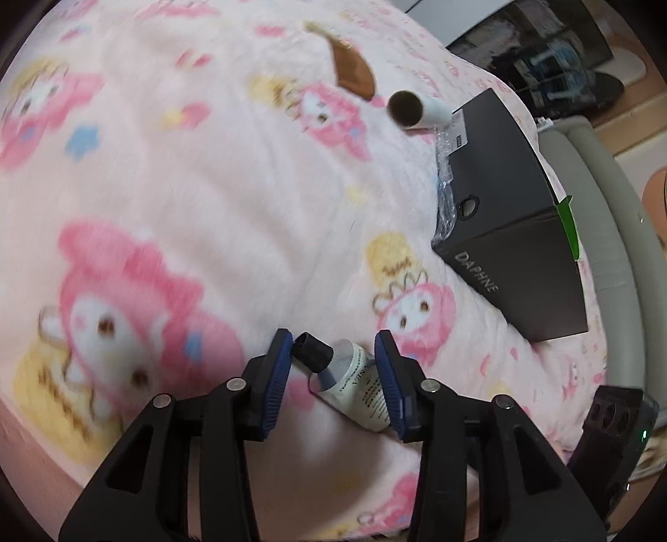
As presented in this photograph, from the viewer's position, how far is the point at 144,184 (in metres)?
0.081

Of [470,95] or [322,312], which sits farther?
[470,95]

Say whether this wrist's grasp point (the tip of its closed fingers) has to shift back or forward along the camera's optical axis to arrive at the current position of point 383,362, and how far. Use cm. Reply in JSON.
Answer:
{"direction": "back", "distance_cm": 3.3}

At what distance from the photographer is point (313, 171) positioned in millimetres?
137

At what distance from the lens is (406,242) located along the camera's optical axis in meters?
0.165

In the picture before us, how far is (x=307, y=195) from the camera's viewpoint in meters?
0.129

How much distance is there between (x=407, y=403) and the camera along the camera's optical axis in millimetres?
70

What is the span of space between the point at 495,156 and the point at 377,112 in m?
0.117

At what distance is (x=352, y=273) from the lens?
13.3 centimetres

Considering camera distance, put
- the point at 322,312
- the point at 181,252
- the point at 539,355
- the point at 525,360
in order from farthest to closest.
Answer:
the point at 539,355 → the point at 525,360 → the point at 322,312 → the point at 181,252

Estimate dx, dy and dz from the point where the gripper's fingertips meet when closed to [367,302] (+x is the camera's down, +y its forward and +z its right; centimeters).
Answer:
(-1.8, 0.4, 1.9)

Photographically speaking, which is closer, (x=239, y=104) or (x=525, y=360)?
(x=239, y=104)

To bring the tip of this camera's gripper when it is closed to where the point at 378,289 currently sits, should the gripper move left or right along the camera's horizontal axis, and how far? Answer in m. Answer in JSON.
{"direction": "right", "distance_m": 0.026}

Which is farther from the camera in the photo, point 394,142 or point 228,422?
point 394,142

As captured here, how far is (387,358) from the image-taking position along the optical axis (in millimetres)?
94

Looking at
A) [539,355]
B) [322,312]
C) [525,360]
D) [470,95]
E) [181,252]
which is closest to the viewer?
[181,252]

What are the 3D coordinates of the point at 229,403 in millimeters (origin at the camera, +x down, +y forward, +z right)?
(40, 66, -31)

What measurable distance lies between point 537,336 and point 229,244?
1.303 feet

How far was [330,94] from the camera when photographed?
0.563 feet

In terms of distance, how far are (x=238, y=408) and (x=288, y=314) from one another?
0.048 meters

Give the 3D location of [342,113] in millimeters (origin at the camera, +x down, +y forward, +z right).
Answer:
(-123, 172, 8)

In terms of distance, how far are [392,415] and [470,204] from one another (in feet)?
0.599

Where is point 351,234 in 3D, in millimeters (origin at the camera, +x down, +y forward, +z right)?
(-20, 140, 11)

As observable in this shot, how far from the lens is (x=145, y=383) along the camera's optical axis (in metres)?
0.066

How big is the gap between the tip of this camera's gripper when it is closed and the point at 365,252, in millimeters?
51

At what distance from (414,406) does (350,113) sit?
0.661 ft

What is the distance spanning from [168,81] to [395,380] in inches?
7.46
